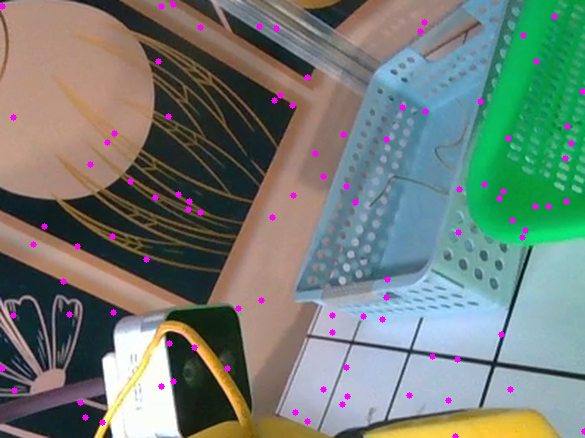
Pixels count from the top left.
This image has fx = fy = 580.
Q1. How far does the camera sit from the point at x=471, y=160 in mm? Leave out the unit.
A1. 389

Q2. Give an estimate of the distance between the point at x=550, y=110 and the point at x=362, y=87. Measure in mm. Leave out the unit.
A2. 476

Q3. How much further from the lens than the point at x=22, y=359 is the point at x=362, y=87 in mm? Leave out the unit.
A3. 216

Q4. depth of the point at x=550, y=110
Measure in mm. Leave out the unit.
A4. 399

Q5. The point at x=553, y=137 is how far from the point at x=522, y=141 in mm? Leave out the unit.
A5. 23

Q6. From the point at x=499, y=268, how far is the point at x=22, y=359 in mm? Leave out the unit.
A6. 519

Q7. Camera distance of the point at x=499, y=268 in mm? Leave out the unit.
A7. 435

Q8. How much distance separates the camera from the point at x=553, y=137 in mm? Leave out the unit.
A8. 396

